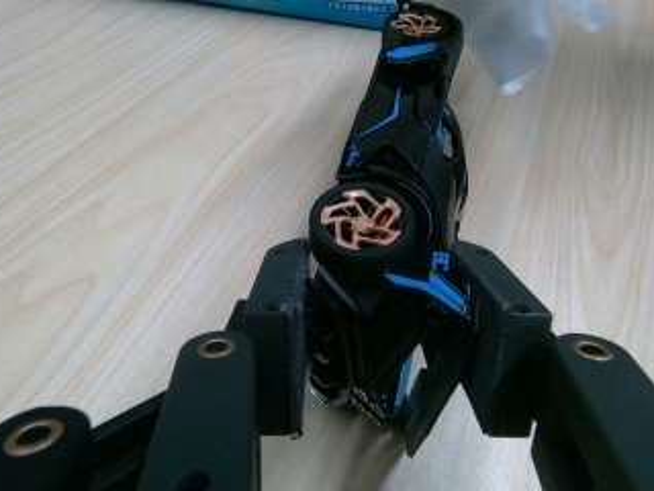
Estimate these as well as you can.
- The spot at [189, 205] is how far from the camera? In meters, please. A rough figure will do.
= 0.18
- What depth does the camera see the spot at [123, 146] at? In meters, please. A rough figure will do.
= 0.20
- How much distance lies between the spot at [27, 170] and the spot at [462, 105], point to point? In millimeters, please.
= 205
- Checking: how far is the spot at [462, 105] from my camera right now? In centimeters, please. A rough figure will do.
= 23
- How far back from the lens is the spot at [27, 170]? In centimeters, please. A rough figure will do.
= 18
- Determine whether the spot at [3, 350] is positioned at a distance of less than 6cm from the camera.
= no
